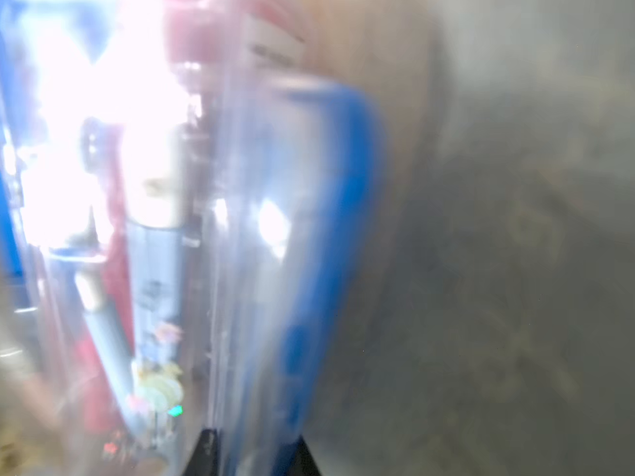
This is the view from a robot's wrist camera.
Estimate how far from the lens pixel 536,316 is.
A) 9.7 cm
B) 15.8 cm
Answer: A) 9.7 cm
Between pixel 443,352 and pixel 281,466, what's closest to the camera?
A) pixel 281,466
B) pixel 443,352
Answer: A) pixel 281,466
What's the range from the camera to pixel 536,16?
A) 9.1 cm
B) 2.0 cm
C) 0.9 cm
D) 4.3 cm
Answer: A) 9.1 cm
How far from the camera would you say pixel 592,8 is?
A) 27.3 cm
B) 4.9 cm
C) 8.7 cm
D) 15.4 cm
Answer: C) 8.7 cm
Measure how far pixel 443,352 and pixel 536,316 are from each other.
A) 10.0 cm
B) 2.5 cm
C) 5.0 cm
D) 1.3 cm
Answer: B) 2.5 cm
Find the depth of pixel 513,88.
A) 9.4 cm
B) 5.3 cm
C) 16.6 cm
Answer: A) 9.4 cm
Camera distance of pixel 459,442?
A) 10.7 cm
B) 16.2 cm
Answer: A) 10.7 cm
